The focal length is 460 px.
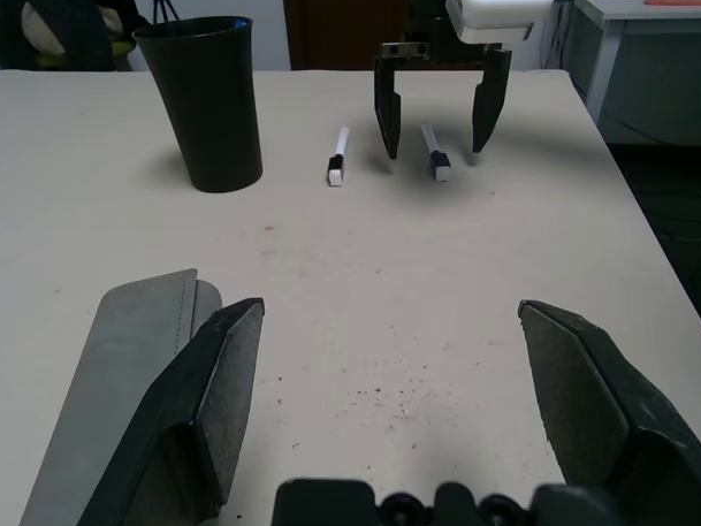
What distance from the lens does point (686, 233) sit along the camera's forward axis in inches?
56.39

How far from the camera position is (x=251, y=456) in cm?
17.5

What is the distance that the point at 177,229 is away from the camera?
315mm

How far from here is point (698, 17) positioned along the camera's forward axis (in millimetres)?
1085

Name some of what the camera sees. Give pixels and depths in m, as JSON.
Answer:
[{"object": "black cap", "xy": [337, 158], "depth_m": 0.370}]

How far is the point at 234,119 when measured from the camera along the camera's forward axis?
1.068ft

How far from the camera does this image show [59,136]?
19.11 inches

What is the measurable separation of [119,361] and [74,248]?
0.164m

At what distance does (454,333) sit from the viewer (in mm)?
220

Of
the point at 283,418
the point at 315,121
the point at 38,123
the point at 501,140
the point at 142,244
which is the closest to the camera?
the point at 283,418

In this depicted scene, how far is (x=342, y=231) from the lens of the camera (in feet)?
0.983

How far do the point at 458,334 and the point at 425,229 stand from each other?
0.311 feet

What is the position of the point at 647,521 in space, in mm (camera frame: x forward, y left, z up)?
(70, -47, -41)

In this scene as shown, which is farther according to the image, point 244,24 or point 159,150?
point 159,150

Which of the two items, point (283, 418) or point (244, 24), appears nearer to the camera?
point (283, 418)

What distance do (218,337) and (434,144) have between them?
12.96 inches

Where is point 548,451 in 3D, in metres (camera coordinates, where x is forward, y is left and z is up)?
(0.169, -0.075, -0.072)

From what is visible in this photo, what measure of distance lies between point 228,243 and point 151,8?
2.101 m
